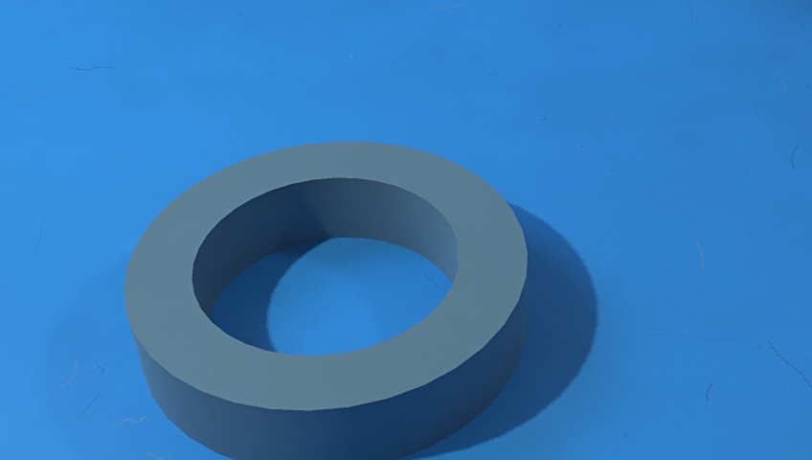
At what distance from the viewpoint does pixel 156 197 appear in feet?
1.400

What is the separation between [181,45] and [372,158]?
141 millimetres

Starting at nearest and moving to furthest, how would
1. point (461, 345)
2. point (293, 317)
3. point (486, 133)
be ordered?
point (461, 345)
point (293, 317)
point (486, 133)

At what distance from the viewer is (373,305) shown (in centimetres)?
38.0

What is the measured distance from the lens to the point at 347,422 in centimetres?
32.0

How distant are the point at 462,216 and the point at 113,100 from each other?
6.64 inches

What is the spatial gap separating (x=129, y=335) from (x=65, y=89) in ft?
0.472

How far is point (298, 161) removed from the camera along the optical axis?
0.397m

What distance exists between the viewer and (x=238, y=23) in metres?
0.512

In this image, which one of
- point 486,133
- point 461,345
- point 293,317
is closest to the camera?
point 461,345

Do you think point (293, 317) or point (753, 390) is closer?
point (753, 390)

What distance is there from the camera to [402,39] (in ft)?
1.623

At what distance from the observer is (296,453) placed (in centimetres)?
32.8

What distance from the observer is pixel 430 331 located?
13.20 inches

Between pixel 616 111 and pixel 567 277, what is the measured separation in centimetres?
8.9

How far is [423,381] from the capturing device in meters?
0.321

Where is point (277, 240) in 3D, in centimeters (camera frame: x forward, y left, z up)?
(39.9, 4.0, -0.3)

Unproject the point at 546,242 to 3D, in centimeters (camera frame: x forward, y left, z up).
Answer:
(39.7, -4.4, -0.4)

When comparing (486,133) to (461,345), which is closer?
(461,345)

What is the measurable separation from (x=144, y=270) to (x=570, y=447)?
12.9 cm

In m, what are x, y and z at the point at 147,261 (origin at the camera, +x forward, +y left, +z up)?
(0.364, 0.074, -0.009)

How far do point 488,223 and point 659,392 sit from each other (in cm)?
6.8

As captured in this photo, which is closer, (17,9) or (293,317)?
(293,317)
